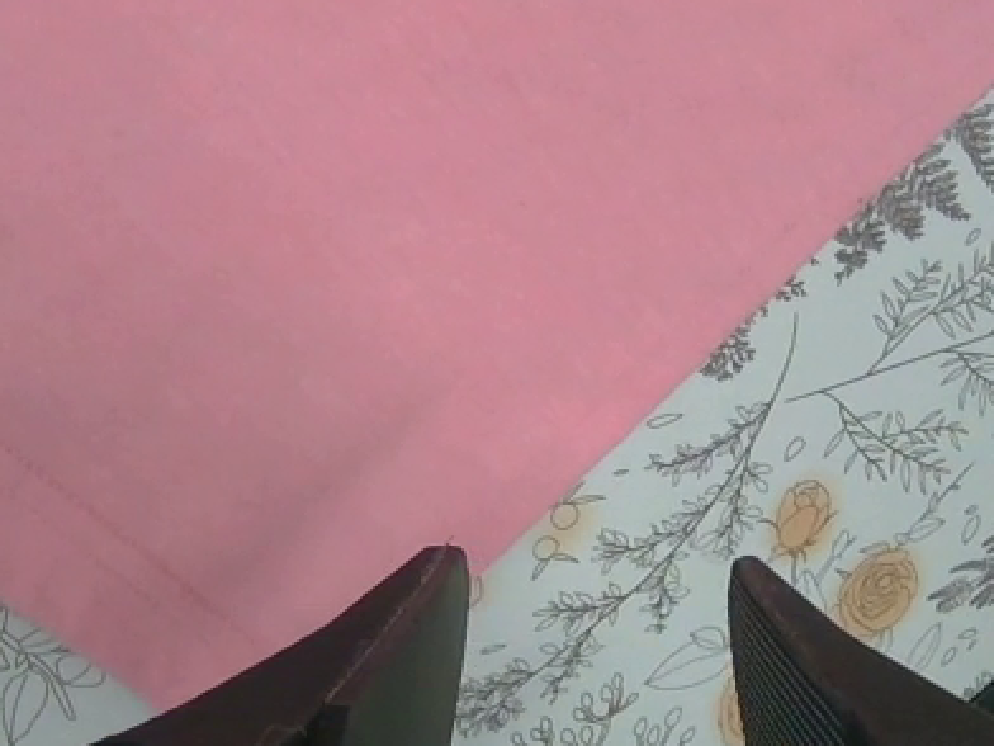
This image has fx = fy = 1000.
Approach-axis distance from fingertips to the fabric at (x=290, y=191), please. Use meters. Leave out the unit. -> 0.080
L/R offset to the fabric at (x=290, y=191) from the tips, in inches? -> 2.3 to the left
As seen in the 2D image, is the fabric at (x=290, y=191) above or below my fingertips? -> above
